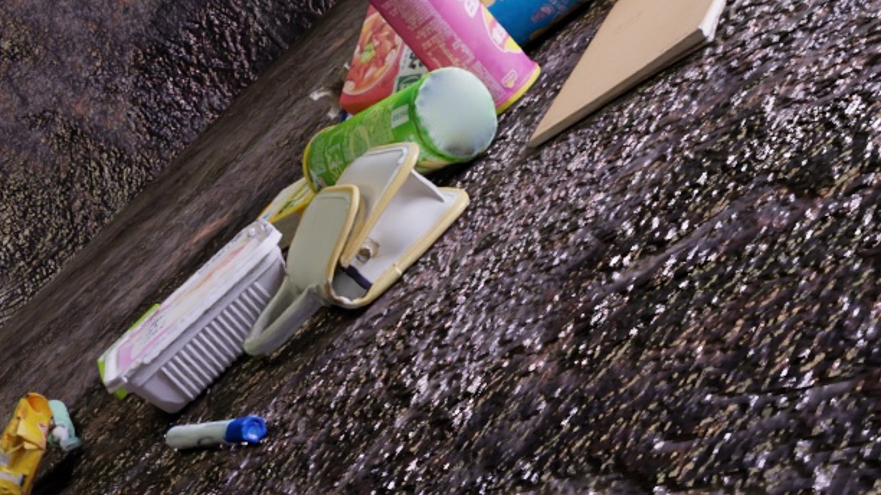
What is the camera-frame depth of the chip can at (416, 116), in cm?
105.1
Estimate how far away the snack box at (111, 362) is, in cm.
128.2
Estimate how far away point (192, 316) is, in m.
1.010
